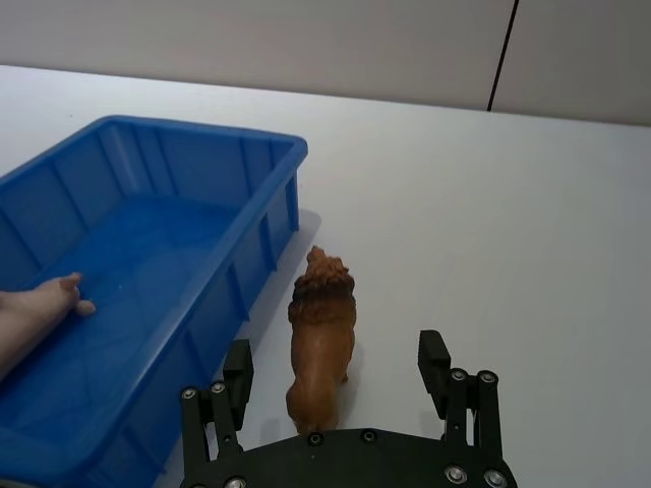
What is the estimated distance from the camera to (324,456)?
106 millimetres

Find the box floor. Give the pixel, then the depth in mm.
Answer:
(112, 295), 275 mm

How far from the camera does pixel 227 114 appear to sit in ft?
1.61

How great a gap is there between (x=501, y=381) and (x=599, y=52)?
15.48 inches

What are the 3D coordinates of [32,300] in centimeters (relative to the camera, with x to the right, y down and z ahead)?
(-17.5, 3.3, 23.7)

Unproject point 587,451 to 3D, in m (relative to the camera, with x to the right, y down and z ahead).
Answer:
(0.131, 0.103, 0.197)

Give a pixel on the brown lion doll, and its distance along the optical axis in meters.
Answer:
[321,330], 0.188 meters

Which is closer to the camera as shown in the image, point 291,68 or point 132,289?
point 132,289

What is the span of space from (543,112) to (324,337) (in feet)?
1.44

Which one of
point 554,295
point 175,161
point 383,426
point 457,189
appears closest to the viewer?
point 383,426

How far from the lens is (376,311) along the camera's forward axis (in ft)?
0.87

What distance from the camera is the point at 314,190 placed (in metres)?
0.37

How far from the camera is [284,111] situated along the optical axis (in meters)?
0.50

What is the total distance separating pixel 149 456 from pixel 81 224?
0.21 metres

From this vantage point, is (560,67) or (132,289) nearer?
(132,289)

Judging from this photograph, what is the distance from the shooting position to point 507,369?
0.23 metres

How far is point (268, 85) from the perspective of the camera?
0.56m

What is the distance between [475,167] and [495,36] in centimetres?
16.7

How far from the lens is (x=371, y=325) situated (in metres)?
0.26
